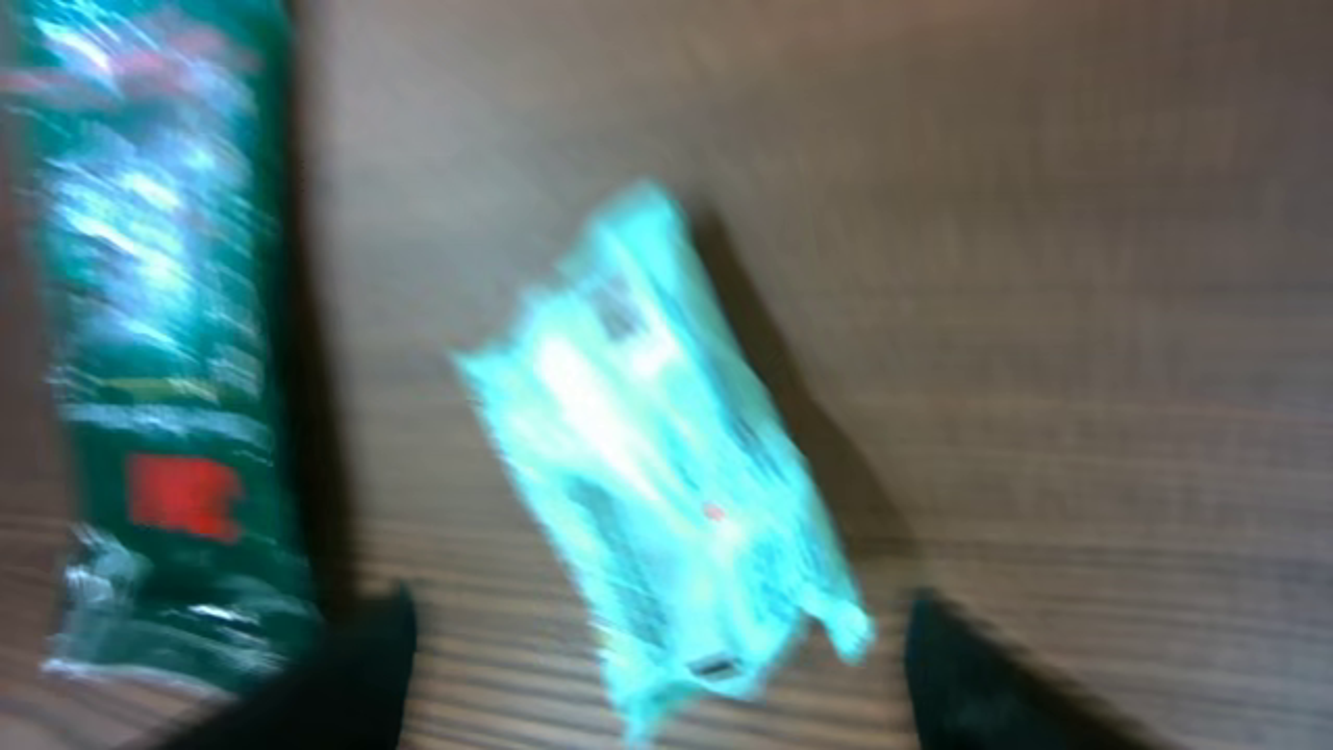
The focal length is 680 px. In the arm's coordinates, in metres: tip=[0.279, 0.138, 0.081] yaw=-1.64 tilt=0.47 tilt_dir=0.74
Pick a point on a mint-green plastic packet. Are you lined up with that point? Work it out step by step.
Mint-green plastic packet: pixel (655, 465)
Where the gripper would land: (763, 491)
Gap right in the picture ≈ -0.027 m
Gap up in the picture ≈ 0.003 m
Picture right, in the arm's axes = (cos(yaw), sin(yaw)) = (cos(-1.64), sin(-1.64)) = (-0.069, -0.998)
Picture up, in the arm's axes = (-sin(yaw), cos(yaw)) = (0.998, -0.069)
Move = gap right * picture right + gap up * picture up = -0.027 * (-0.069, -0.998) + 0.003 * (0.998, -0.069) = (0.005, 0.027) m
Goal = tip + move = (0.279, 0.138) + (0.005, 0.027) = (0.284, 0.165) m
Length of the move = sqrt(0.005^2 + 0.027^2) = 0.027 m
Lined up (within 0.02 m)? 0.027 >= 0.02, so no
